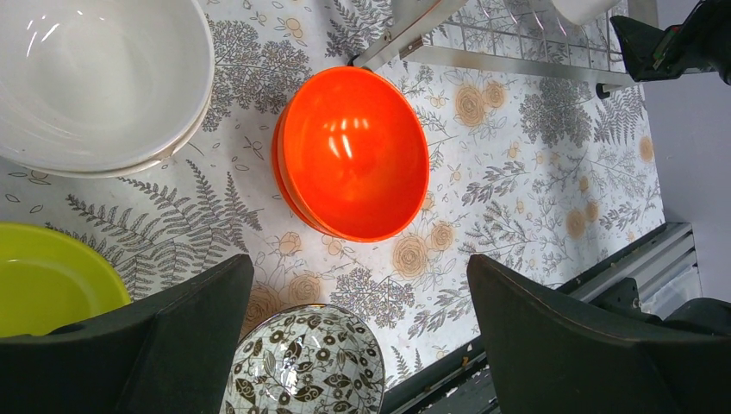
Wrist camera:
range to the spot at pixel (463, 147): 38.3cm.
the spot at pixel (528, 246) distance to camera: 42.8cm.
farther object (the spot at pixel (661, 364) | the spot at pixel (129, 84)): The spot at pixel (129, 84).
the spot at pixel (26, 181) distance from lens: 21.6cm.
